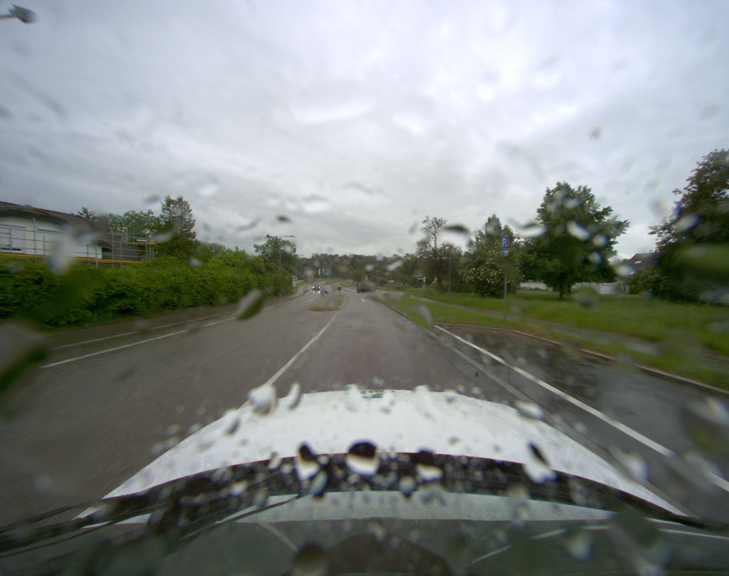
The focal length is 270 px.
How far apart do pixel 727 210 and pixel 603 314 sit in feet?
39.4

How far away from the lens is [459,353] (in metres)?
6.37

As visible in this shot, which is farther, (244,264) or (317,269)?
(244,264)

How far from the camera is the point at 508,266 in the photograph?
2113cm

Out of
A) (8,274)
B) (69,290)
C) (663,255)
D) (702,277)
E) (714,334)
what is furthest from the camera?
(702,277)

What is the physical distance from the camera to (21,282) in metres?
8.20

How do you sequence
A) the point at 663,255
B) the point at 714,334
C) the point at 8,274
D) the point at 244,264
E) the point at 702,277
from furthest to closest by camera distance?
the point at 244,264, the point at 702,277, the point at 663,255, the point at 8,274, the point at 714,334

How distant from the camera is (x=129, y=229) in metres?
54.2

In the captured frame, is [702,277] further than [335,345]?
Yes

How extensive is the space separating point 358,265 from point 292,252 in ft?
172

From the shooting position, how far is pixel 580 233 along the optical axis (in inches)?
775

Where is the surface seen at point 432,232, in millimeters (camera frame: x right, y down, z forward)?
(7560, -6425, 32804)

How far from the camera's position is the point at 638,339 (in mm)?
7804

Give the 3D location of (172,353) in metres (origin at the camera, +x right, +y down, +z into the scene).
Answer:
(-4.99, 1.66, 6.90)

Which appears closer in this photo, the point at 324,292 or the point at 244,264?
the point at 324,292

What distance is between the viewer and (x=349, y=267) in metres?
19.9

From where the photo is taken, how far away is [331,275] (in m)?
19.7

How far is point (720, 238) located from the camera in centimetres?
1436

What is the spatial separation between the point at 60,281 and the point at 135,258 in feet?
60.2

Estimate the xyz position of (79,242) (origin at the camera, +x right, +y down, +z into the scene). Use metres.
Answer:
(-20.74, -3.07, 19.49)

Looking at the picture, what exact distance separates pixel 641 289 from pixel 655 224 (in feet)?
24.2

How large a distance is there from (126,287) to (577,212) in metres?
27.2

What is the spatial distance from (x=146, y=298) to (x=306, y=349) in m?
10.7
